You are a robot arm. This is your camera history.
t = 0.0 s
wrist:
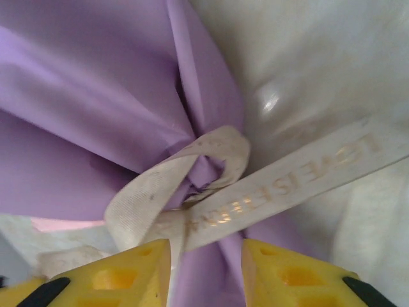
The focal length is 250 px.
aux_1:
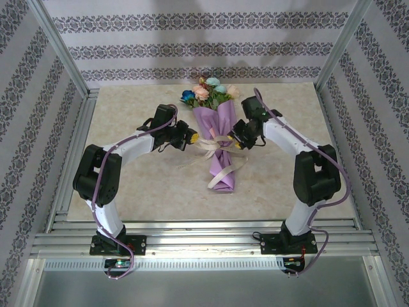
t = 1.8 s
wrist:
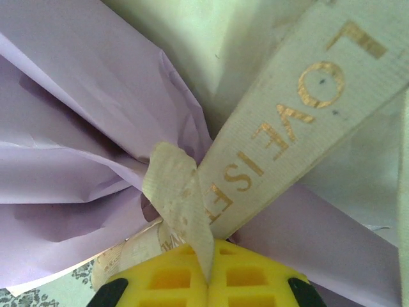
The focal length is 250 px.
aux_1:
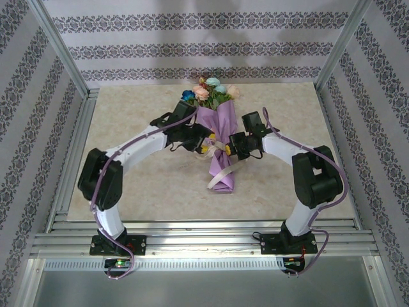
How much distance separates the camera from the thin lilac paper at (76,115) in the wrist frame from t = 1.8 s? Maybe 8.6 cm.
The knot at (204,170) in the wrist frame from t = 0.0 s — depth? That's 14.0 cm.
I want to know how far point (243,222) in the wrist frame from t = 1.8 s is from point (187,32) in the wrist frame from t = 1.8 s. Around 7.3 cm.
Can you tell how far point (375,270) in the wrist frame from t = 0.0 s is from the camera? Roughly 17.2 cm.
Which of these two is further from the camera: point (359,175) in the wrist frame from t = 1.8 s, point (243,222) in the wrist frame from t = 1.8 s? Point (359,175) in the wrist frame from t = 1.8 s is more distant.
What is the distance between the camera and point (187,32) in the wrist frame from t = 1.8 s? 9.5 cm.
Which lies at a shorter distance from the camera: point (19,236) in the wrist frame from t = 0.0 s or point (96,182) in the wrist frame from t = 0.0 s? Pretty sure it's point (96,182) in the wrist frame from t = 0.0 s.
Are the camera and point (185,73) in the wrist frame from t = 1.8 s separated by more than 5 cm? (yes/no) Yes.
